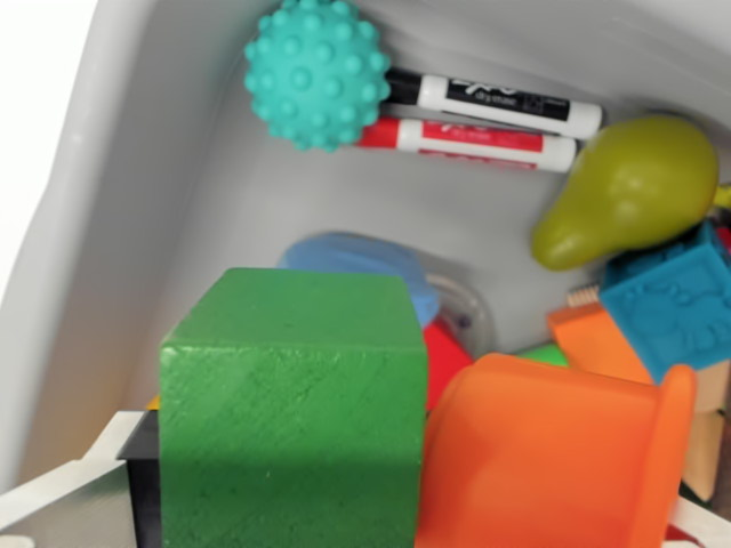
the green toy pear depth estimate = 27.6 cm
